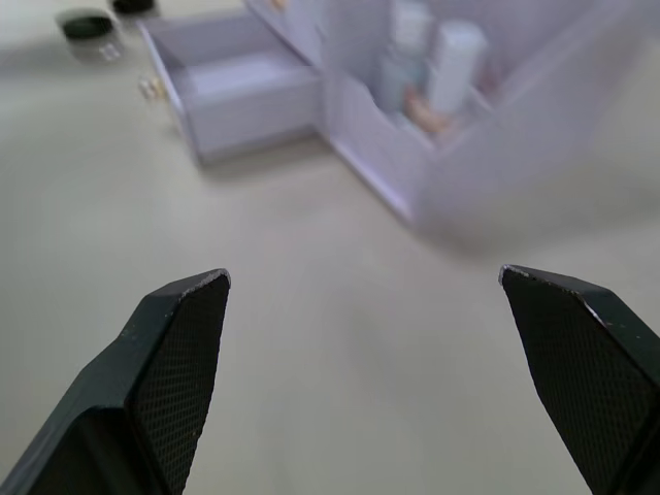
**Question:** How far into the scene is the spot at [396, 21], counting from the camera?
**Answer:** roughly 25.0 cm

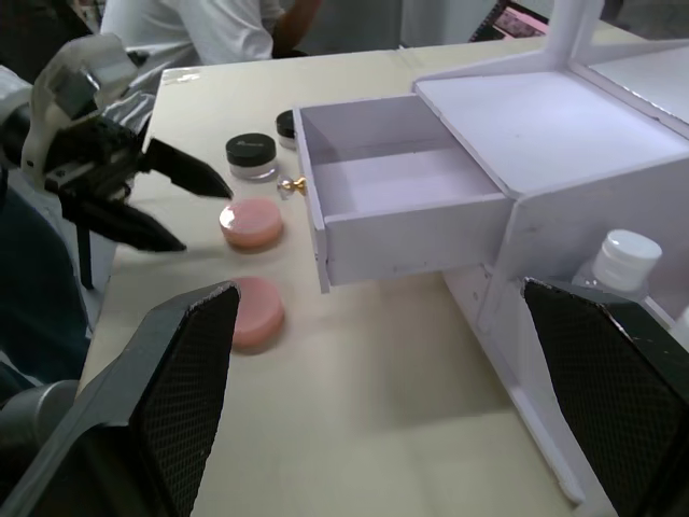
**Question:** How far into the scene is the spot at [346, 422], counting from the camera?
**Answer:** roughly 24.6 cm

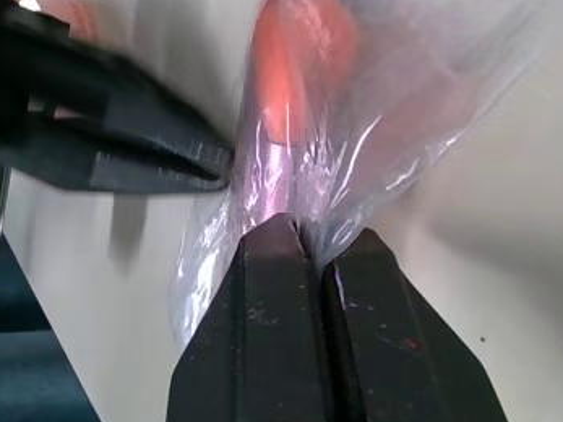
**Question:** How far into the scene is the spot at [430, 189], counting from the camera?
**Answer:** roughly 10.1 cm

